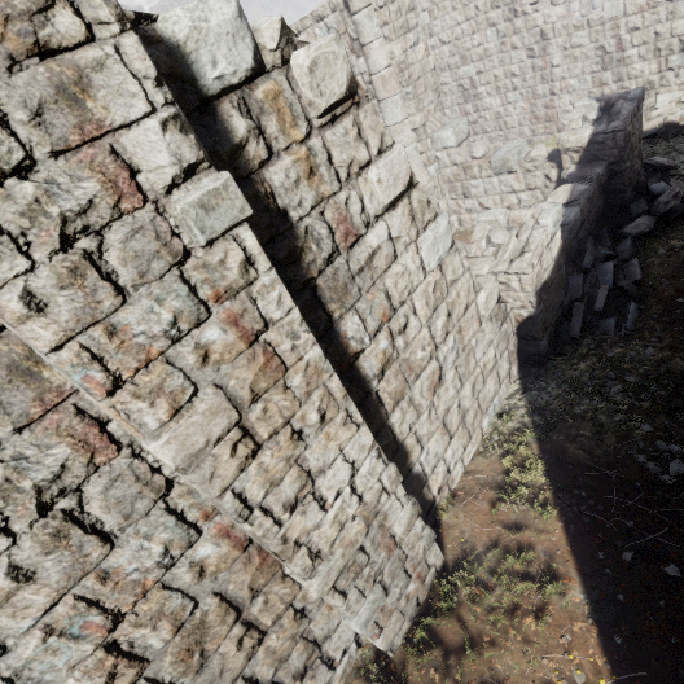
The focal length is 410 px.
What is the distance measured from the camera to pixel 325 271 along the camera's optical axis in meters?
3.68

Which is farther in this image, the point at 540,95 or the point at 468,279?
the point at 540,95

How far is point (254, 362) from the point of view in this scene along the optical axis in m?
2.81

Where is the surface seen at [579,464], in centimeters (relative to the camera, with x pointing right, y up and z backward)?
(329, -169, -545)

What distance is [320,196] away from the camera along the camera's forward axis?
3536mm

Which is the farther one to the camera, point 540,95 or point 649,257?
point 540,95

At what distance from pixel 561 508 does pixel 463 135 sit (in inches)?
389

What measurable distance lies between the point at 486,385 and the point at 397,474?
2.86 m

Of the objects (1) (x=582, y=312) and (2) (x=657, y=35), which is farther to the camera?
(2) (x=657, y=35)

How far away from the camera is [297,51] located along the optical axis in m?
3.18

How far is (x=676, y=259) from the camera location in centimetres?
767

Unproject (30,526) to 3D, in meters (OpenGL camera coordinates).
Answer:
(-1.73, -1.03, -2.39)

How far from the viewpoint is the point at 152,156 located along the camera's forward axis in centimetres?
222

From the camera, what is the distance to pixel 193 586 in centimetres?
316

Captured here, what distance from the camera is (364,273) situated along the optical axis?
4.04 metres

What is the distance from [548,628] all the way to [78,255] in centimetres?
537

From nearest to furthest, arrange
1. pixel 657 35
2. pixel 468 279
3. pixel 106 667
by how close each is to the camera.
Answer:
pixel 106 667 < pixel 468 279 < pixel 657 35

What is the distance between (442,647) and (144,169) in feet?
17.7

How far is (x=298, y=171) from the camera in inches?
132

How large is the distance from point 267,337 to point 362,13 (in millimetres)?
10414

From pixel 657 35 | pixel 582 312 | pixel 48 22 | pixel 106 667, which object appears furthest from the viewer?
pixel 657 35

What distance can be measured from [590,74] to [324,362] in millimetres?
15816

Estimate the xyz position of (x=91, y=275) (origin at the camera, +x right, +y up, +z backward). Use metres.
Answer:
(-1.20, 0.32, -2.10)
